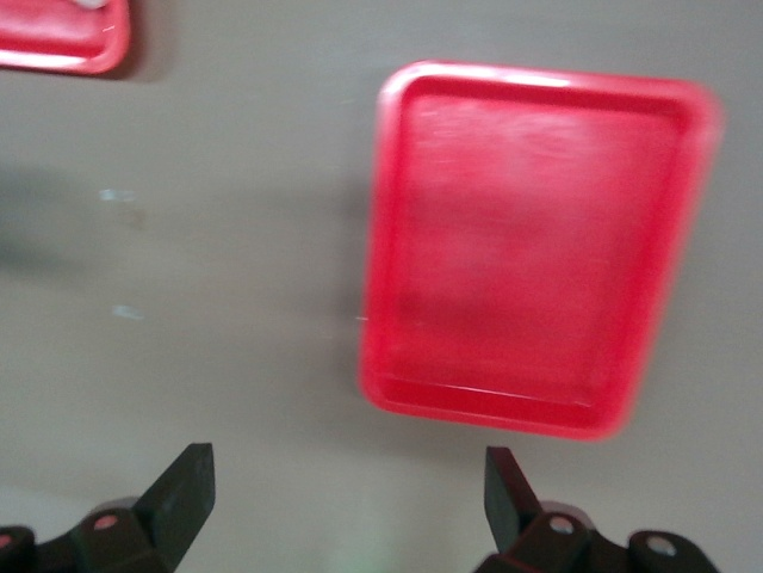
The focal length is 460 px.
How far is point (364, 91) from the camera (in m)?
0.41
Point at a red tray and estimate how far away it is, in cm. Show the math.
Pixel: (537, 191)
Endpoints: (525, 430), (552, 72)
Size in pixels = √((552 - 525)² + (430 - 72)²) = 359 px
Real size ≈ 33.1 cm
Distance = focal length × real size / size in pixels = 460 × 33.1 / 359 = 42.4 cm
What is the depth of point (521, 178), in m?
0.42
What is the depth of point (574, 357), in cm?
46.4
